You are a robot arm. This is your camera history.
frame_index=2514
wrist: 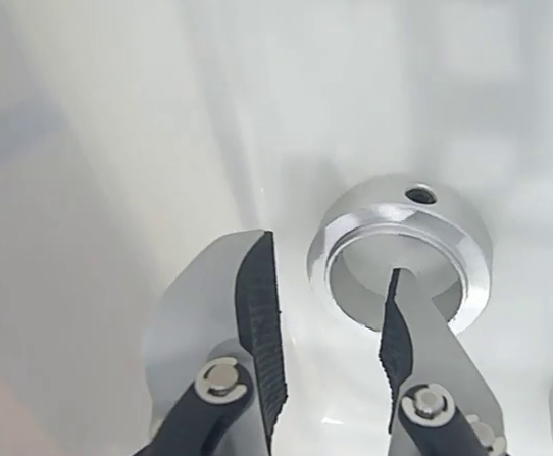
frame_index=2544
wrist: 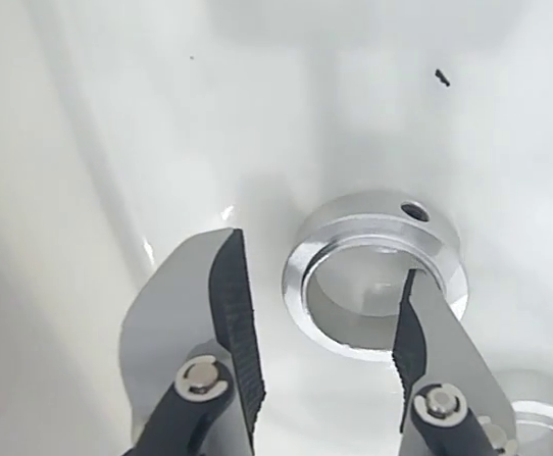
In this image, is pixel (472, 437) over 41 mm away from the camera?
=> Yes
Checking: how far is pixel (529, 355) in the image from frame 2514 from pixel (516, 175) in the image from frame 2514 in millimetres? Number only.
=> 64
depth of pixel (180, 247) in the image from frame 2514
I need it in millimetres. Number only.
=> 165
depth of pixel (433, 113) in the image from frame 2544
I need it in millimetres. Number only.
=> 114
